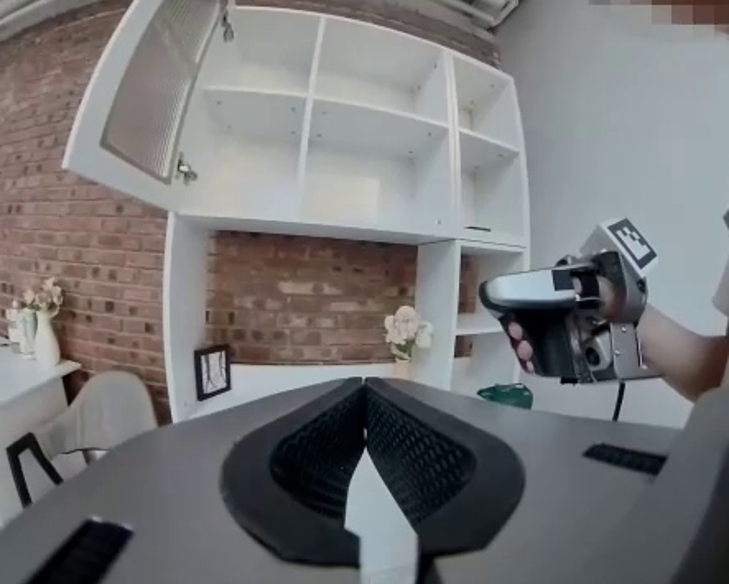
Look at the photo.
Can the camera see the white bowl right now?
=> No
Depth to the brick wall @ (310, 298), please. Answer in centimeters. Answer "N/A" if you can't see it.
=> 85.2 centimeters
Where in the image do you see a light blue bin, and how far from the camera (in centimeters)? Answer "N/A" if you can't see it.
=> N/A
